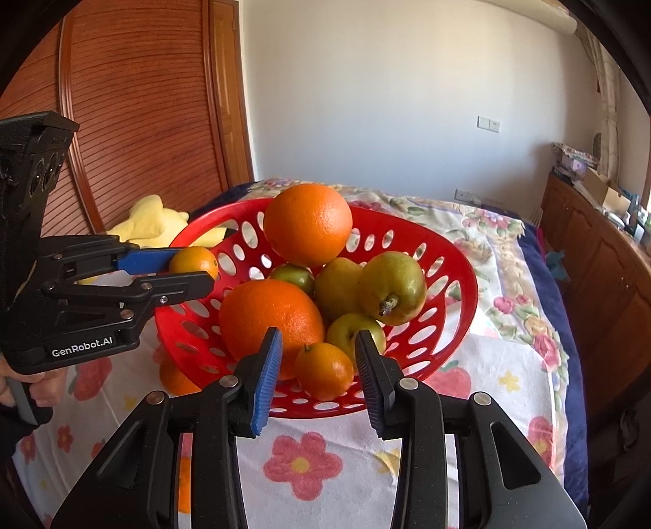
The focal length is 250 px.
larger camera distance the spot at (473, 143) or the spot at (182, 354): spot at (473, 143)
distance camera to the spot at (469, 224) (m): 0.93
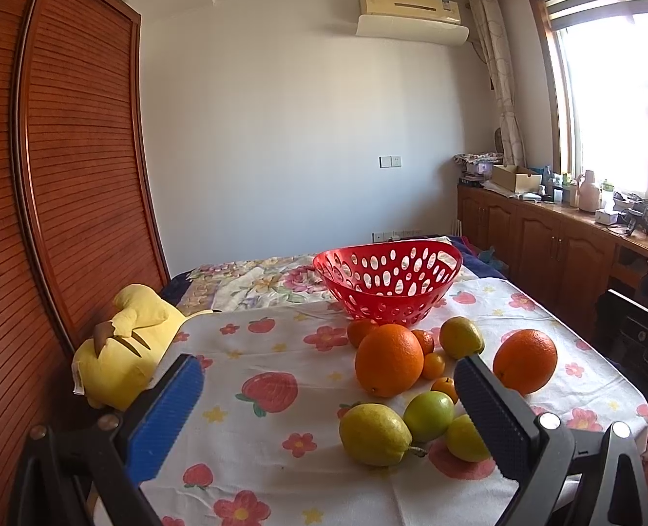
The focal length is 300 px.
larger camera distance the spot at (379, 75) or the spot at (471, 266): spot at (379, 75)
distance camera to the spot at (184, 366) (m): 0.09
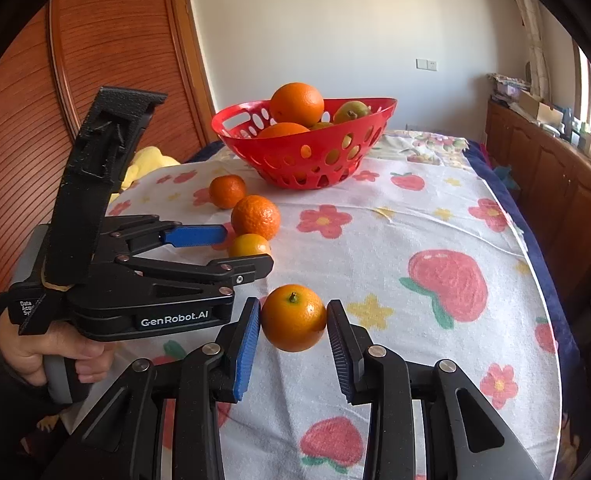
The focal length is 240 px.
larger camera distance the spot at (162, 295) or the spot at (220, 377): spot at (162, 295)
distance camera to the spot at (430, 250) (m): 0.19
